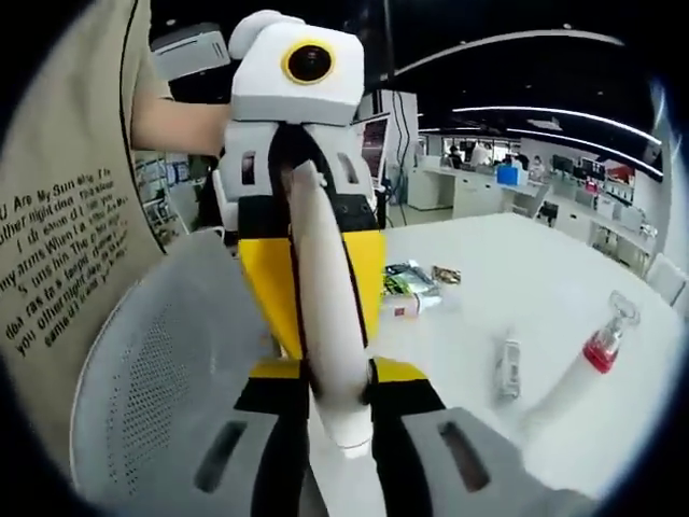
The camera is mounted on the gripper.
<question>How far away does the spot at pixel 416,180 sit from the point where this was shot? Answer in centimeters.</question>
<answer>I'd say 358.4 cm.</answer>
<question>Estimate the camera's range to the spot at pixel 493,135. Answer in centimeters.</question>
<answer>The depth is 402.9 cm.</answer>
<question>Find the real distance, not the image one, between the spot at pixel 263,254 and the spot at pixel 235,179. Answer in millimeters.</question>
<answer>Approximately 45 mm.</answer>
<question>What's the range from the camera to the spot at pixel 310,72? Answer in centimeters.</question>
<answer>About 9.0 cm from the camera.</answer>
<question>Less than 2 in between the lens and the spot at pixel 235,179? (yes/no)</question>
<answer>no</answer>
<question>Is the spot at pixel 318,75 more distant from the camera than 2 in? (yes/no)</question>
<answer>yes</answer>
